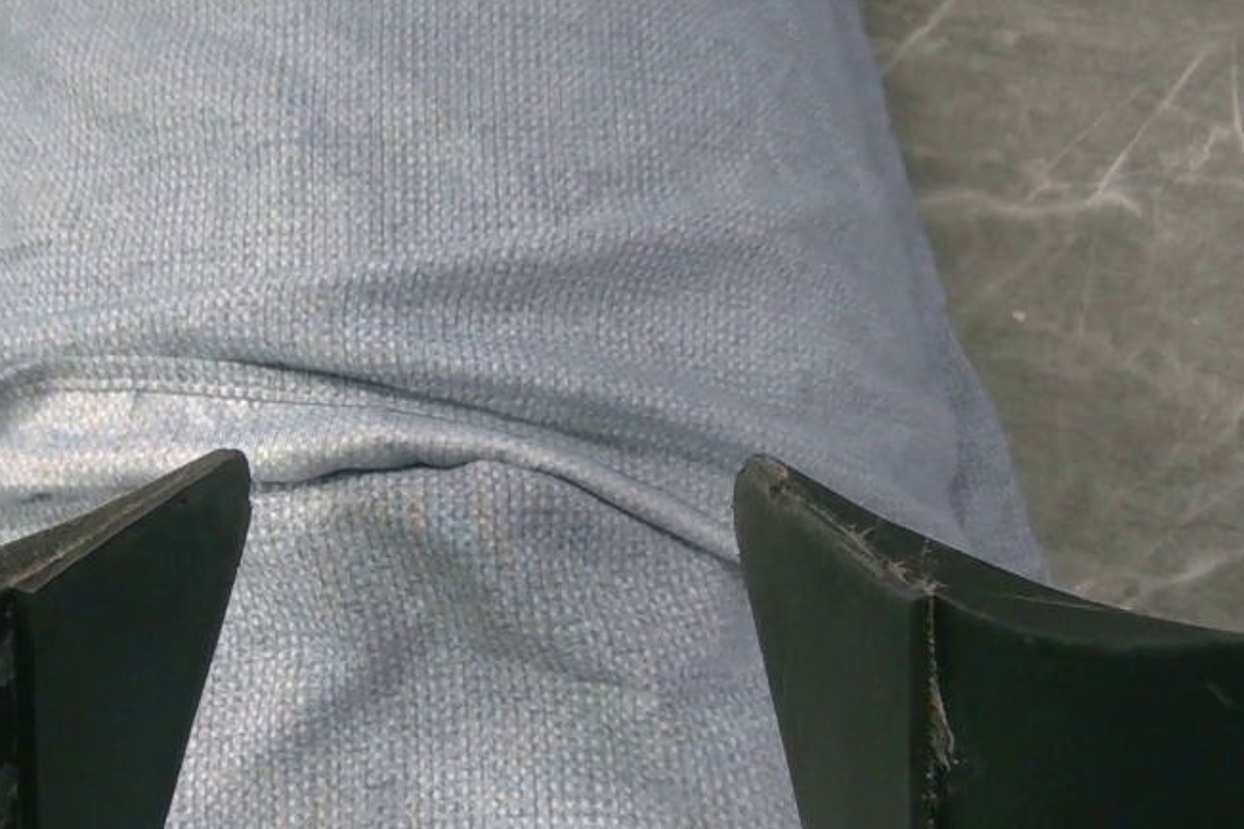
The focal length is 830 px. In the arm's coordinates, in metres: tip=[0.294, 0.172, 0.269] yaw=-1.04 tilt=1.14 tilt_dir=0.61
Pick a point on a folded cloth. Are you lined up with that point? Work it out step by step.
Folded cloth: at (425, 159)
Where the gripper would land if lowered straight down: (515, 487)
Offset right in the picture ≈ -0.022 m
Offset up in the picture ≈ 0.077 m
Picture right, in the arm's axes = (cos(yaw), sin(yaw)) = (cos(-1.04), sin(-1.04)) = (0.506, -0.862)
Picture up, in the arm's axes = (-sin(yaw), cos(yaw)) = (0.862, 0.506)
Move = offset right × picture right + offset up × picture up = -0.022 × (0.506, -0.862) + 0.077 × (0.862, 0.506) = (0.055, 0.058) m
Goal = tip + move = (0.294, 0.172) + (0.055, 0.058) = (0.349, 0.230) m
Length of the move = √(0.055² + 0.058²) = 0.080 m
Lined up (within 0.02 m)? 0.080 ≥ 0.02, so no
